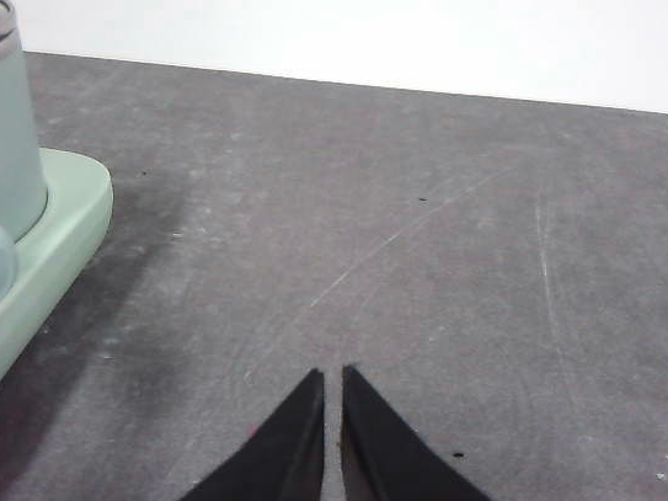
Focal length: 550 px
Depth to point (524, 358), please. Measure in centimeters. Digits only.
30.4
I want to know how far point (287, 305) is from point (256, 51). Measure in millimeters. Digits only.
451
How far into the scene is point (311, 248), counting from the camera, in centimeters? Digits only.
37.6
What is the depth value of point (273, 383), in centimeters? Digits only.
27.2
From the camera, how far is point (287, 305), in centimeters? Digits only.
32.2
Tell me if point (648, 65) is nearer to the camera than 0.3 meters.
nope
